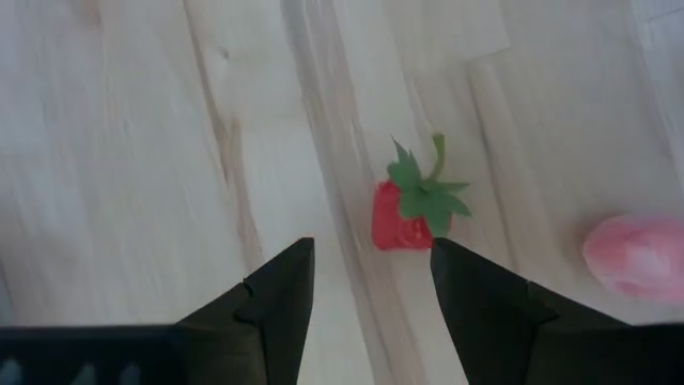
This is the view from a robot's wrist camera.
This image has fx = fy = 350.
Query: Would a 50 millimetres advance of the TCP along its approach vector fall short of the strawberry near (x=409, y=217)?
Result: No.
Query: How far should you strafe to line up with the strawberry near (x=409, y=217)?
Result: Right 15 millimetres.
